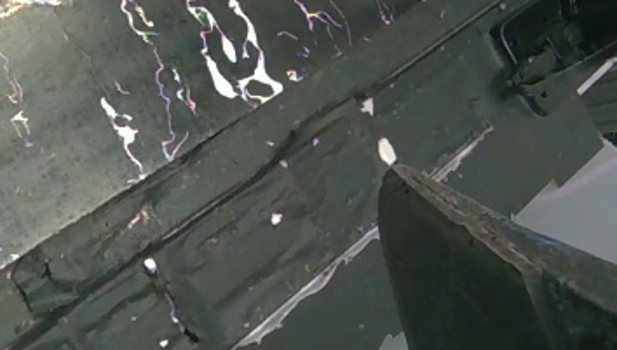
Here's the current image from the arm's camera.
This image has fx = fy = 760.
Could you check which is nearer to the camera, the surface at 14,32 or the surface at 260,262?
the surface at 14,32
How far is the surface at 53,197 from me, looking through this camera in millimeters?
approx. 339 millimetres
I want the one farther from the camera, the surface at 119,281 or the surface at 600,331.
the surface at 119,281
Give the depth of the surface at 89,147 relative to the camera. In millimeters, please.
approx. 352 millimetres
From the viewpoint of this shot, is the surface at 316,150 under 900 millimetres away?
yep
